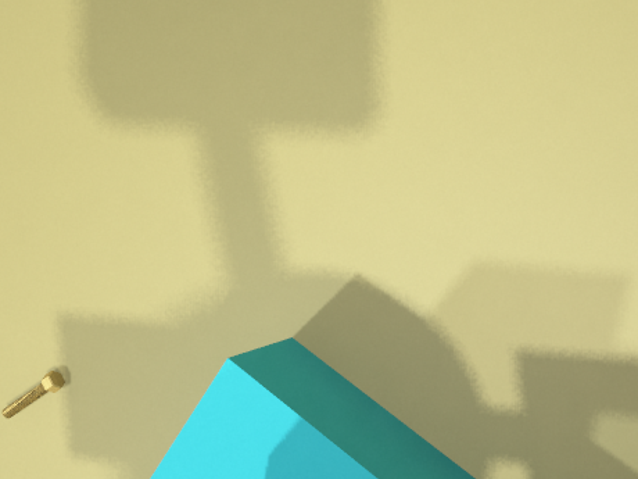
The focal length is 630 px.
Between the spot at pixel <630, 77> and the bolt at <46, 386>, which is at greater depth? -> bolt at <46, 386>
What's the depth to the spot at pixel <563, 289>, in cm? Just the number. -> 12.9
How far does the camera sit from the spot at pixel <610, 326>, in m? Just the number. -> 0.126
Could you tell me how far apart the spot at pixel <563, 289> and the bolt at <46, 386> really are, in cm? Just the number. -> 12.7
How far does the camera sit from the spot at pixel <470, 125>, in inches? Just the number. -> 5.4
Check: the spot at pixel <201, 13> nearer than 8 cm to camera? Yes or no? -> no
